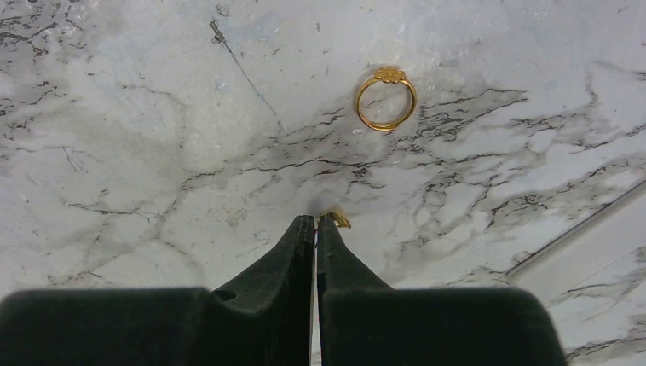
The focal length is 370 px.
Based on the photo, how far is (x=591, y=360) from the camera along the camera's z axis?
0.217 metres

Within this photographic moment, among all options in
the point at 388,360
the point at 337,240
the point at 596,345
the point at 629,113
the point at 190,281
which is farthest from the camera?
the point at 596,345

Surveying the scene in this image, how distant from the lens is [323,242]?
0.111 m

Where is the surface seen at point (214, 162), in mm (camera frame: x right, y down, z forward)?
(-42, -8, 145)

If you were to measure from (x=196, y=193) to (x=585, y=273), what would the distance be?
0.188 m

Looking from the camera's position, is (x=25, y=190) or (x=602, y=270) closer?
(x=25, y=190)

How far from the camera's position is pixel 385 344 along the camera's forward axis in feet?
0.100

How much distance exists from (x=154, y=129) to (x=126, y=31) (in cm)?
3.4

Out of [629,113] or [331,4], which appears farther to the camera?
[629,113]

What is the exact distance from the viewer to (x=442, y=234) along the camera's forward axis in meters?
0.165

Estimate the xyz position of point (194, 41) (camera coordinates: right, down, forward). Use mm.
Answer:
(-42, -47, 122)

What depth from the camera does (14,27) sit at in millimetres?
119

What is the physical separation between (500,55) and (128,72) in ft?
0.422

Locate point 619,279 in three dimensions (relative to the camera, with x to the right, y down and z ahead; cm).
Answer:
(14.9, 4.9, 18.3)

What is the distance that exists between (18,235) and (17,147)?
0.046 m

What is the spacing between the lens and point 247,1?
11.6 centimetres

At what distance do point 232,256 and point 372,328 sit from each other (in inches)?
5.79

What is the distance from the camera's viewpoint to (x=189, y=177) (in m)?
0.148

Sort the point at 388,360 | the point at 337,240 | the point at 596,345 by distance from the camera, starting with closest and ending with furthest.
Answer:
the point at 388,360
the point at 337,240
the point at 596,345

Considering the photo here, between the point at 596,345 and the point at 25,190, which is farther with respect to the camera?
the point at 596,345

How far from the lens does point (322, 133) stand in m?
0.139

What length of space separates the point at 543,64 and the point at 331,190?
0.090 m

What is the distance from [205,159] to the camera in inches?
5.67
